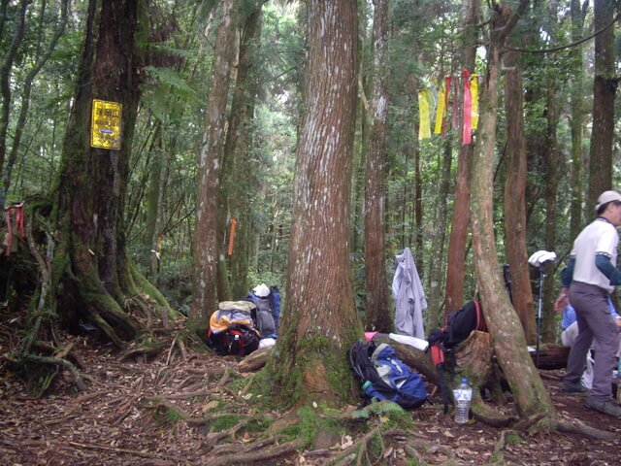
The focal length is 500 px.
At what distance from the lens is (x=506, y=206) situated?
852cm

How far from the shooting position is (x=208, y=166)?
8.77m

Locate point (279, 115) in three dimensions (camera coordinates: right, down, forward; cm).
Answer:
(-203, -784, 3350)

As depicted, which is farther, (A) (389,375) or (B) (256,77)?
(B) (256,77)

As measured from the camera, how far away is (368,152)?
988 centimetres

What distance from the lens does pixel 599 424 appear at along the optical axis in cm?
515

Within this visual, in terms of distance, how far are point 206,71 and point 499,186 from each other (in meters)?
9.34

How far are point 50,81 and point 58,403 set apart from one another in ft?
40.8

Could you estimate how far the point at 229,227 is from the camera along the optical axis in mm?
14695

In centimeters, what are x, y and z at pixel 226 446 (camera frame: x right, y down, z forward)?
(-77, 196, 464)

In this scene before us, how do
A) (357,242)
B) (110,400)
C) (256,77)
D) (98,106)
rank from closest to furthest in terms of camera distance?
(110,400) < (98,106) < (256,77) < (357,242)

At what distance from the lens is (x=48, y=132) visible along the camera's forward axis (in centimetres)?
1880

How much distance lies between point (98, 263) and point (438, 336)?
575 cm

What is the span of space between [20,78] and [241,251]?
818 cm

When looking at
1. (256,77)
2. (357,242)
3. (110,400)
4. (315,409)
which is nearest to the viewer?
(315,409)

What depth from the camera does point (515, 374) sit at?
5027 mm

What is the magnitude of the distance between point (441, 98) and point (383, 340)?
402cm

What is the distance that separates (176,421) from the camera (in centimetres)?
524

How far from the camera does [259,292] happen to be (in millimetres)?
8984

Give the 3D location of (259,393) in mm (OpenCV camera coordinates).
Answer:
(-548, 1726, 5414)

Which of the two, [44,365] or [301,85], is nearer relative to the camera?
[44,365]

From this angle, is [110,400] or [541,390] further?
[110,400]

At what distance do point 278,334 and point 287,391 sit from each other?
0.63m
